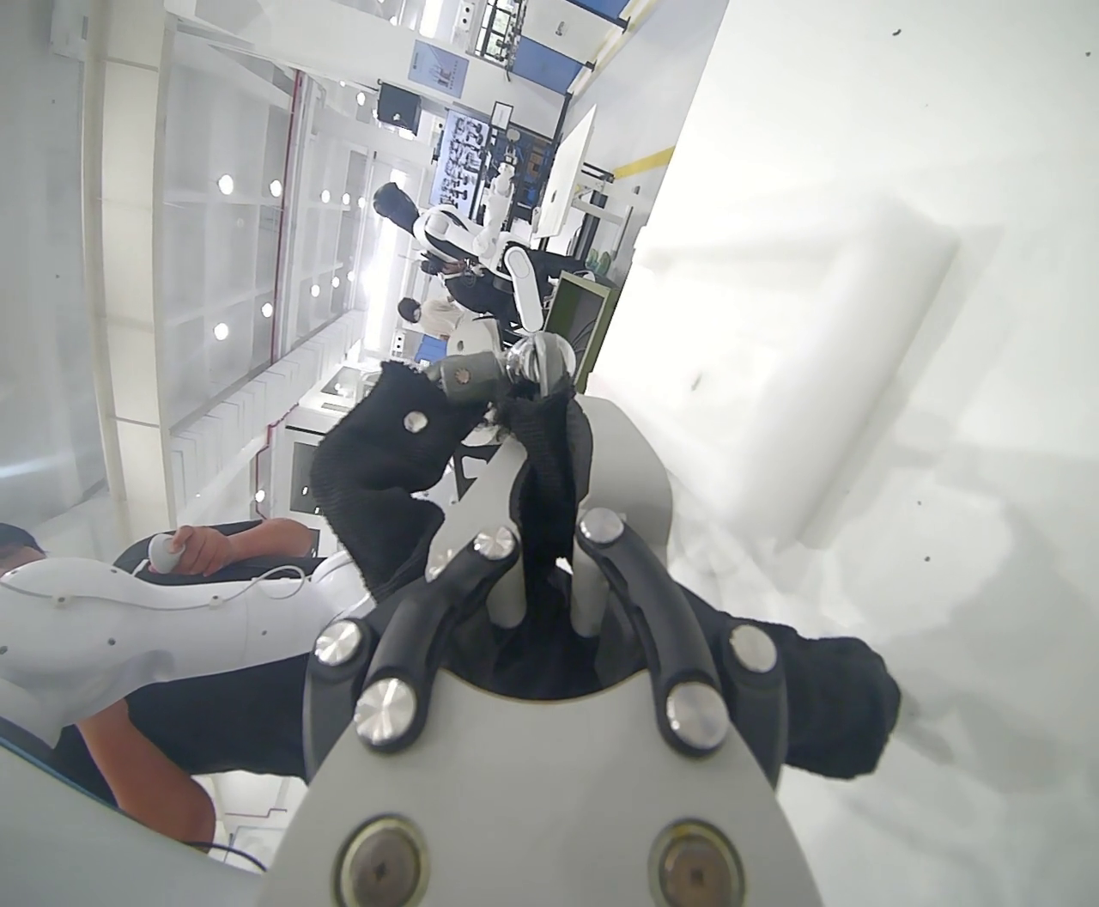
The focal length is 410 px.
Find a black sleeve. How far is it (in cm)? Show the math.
Location: (367, 464)
Edge pixels: (352, 556), (423, 375)
Span in pixels = √((423 - 352)² + (556 - 375)²) = 194 px
Real span ≈ 5.3 cm
Depth = focal length · real span / span in pixels = 410 · 5.3 / 194 = 11.2 cm
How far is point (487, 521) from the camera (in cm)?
10.0
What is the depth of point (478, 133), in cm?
442.5
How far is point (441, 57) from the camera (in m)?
4.070
